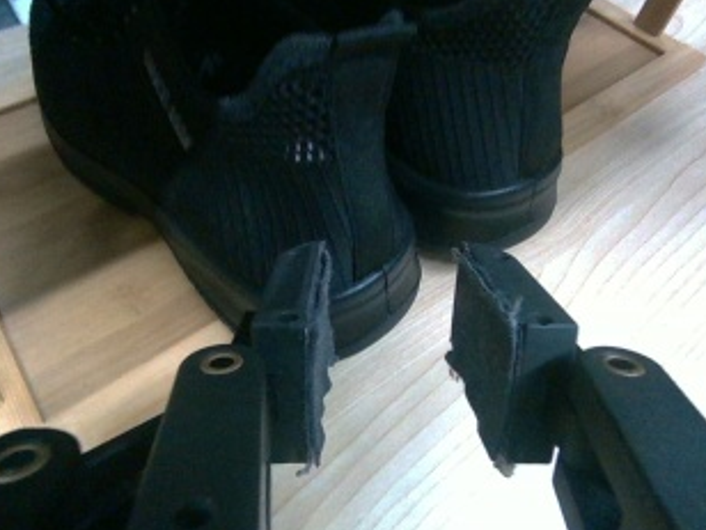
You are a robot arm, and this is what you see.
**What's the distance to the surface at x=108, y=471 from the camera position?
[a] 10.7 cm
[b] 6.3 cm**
b

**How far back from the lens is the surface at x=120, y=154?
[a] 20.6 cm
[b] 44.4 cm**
a

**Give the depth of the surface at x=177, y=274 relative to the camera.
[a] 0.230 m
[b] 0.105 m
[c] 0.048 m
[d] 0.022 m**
a

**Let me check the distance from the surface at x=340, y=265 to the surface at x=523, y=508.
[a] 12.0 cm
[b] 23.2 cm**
a

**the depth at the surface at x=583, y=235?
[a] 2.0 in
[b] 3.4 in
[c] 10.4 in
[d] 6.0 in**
c

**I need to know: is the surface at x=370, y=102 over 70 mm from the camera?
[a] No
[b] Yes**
b

